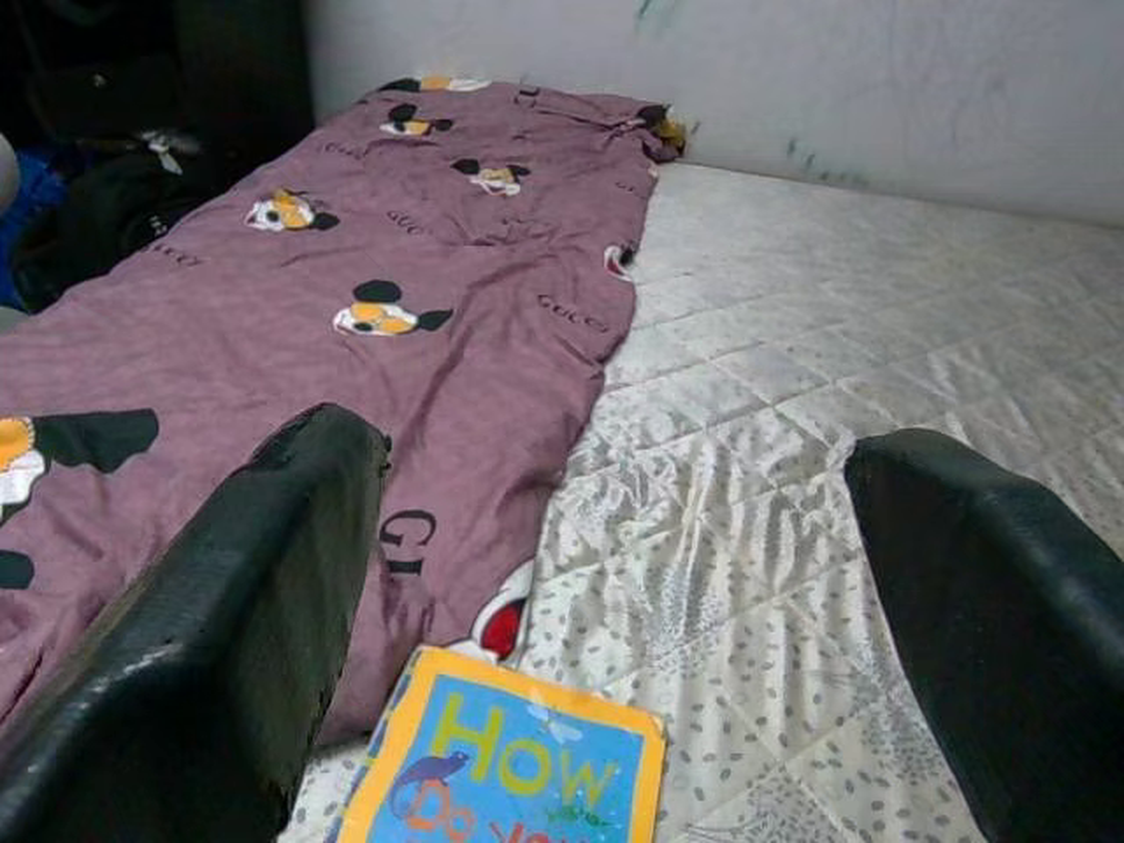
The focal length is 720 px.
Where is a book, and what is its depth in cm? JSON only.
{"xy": [510, 773], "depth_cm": 40.3}
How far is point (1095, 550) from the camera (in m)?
0.065
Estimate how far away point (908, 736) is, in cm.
45.2
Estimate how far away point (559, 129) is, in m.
1.280
